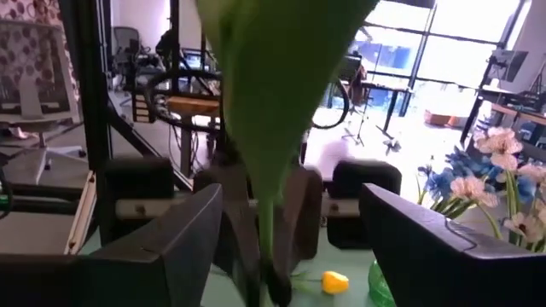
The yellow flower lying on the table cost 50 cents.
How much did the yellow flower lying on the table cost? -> The yellow flower cost 50 cents.
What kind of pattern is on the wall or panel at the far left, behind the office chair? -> Dark blotches or spots
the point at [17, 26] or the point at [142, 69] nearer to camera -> the point at [142, 69]
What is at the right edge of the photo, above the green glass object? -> It is a bunch of blue and pale pink or white flowers.
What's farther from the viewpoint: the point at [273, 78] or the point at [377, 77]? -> the point at [377, 77]
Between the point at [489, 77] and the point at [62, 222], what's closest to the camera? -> the point at [62, 222]
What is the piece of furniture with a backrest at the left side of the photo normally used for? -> Sitting on
